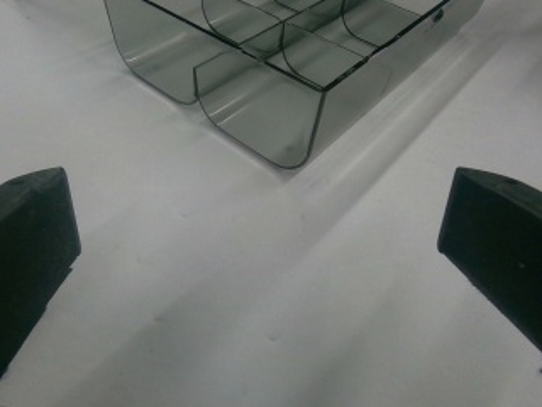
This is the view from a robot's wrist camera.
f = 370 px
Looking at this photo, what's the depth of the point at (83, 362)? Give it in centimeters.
10.3cm
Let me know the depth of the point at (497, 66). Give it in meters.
0.233m
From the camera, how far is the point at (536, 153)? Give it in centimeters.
18.6cm
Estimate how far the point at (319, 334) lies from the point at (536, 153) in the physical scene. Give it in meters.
0.146m
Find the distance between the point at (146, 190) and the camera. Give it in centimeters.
14.4cm
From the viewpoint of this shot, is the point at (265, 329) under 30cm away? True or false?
true
